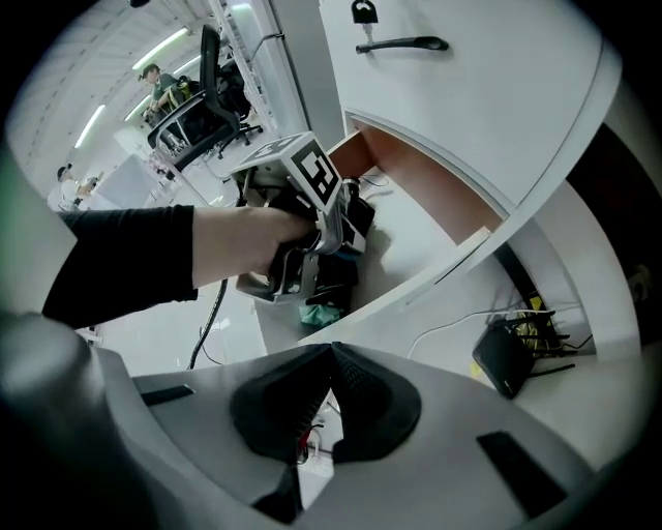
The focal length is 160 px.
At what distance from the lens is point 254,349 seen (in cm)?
46.5

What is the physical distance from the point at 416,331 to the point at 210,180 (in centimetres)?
196.4

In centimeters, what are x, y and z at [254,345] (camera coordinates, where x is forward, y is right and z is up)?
(47.1, -26.0, -26.8)

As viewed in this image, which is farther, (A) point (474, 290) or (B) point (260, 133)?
(B) point (260, 133)

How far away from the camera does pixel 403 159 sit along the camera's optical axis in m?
0.19

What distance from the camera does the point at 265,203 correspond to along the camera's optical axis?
0.16 metres

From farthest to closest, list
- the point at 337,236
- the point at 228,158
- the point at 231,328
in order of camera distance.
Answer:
the point at 228,158
the point at 231,328
the point at 337,236

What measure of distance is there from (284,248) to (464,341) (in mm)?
321

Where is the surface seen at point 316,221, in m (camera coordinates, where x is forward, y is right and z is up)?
(0.153, -0.015, 0.046)

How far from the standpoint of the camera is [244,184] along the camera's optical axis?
0.418ft

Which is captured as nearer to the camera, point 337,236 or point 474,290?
point 337,236

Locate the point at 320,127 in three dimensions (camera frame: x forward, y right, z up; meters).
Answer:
(0.450, -0.038, 0.499)

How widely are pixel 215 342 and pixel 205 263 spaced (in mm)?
644

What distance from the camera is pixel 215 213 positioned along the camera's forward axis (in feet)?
0.33

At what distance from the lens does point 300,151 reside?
111 mm

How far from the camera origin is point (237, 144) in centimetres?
144.5

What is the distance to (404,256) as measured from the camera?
255mm

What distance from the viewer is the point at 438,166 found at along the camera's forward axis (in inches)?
5.34

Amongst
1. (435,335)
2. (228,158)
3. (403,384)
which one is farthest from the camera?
(228,158)

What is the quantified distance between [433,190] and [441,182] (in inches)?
1.20

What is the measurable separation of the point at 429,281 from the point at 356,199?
163 mm

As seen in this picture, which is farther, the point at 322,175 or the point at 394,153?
the point at 394,153

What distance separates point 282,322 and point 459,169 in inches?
10.34
